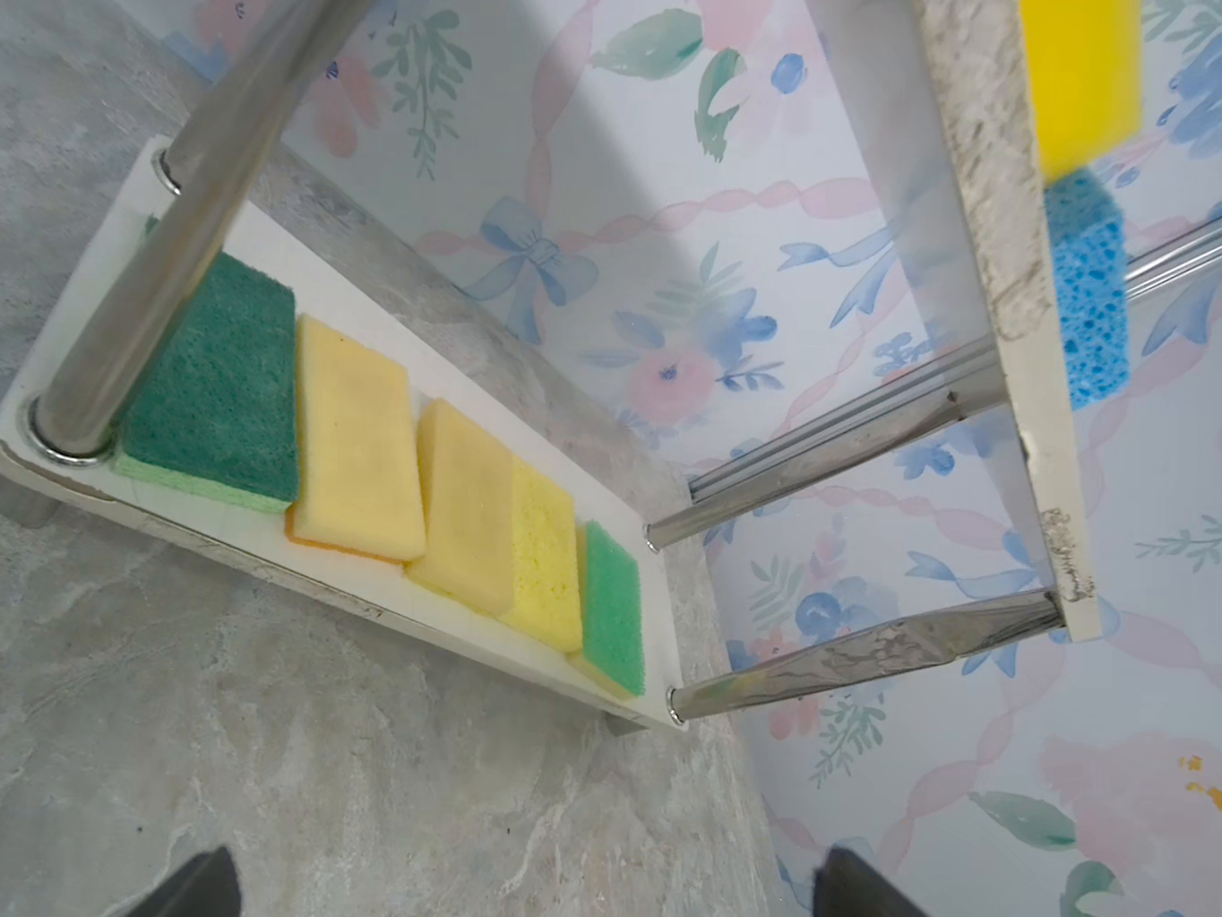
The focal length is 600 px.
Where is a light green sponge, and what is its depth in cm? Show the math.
Pixel: (613, 655)
Endpoints: (606, 532), (606, 689)
Size in pixels = 689 - 532 = 157 px
Real size ~ 11.8 cm
Distance from the camera = focal length * real size / size in pixels = 600 * 11.8 / 157 = 45.1 cm
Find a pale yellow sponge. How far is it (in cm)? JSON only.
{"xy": [356, 510], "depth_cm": 29.7}
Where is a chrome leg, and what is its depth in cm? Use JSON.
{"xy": [924, 641], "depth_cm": 41.8}
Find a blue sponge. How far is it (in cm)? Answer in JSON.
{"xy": [1085, 219], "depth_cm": 15.2}
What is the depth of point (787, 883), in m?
0.776
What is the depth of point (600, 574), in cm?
46.0
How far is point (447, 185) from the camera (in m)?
0.562
